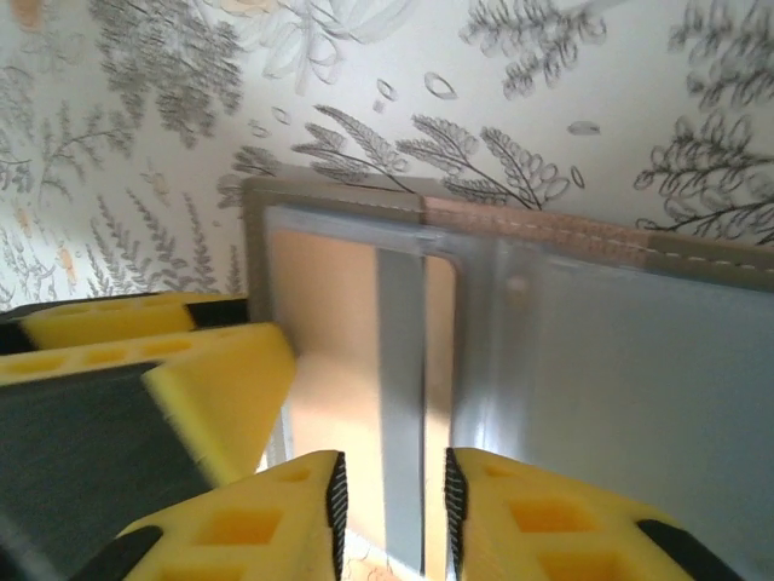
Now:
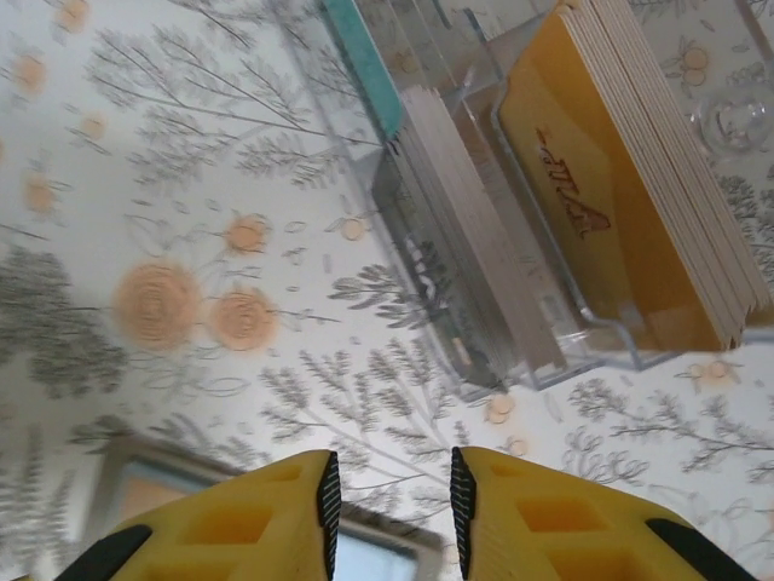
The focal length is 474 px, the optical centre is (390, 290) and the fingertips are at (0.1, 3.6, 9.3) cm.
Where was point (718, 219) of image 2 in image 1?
out of view
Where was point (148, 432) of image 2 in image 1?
[293, 158]
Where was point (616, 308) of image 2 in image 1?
out of view
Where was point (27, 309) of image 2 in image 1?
[134, 27]
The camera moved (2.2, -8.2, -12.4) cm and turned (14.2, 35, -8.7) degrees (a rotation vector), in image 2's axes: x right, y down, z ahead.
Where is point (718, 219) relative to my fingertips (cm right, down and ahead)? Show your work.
In image 1: out of view, so can't triangulate
Depth by eye ≈ 10.1 cm
Right of the camera = (x − centre x) × depth / focal length = (718 − 390) × 10.1 / 474 = 7.0 cm
Down from the camera = (y − centre y) × depth / focal length = (219 − 290) × 10.1 / 474 = -1.5 cm
From the fingertips = (right, down, depth) − fingertips = (7.0, -1.5, 10.1) − (0.1, 3.6, 9.3) = (6.9, -5.1, 0.8) cm
If I closed now, would that point be between the fingertips? no
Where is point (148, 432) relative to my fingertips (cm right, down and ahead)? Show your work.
In image 1: (293, 158)
Lens distortion: small
Corrected for the turn = (293, 158) rotated by (-14.2, -35, 8.7) degrees = (-68, 211)
Parallax in y = 211 − 432 = -221 px
Pixels from centre = 211 − 290 = -79 px
Depth = (focal length × move down − pixels from centre × move ahead) / parallax = (474 × (-8.2) − (-79) × (-12.4)) / (-221) = (-3886.8 − 979.6) / (-221) = -4866.4 / (-221) = 22.0 cm
Right of the camera ≈ -11.4 cm
Down from the camera ≈ 6.7 cm
From the fingertips = (right, down, depth) − fingertips = (-11.4, 6.7, 22.0) − (0.1, 3.6, 9.3) = (-11.5, 3.1, 12.7) cm
If I closed now, would that point be between the fingertips? no
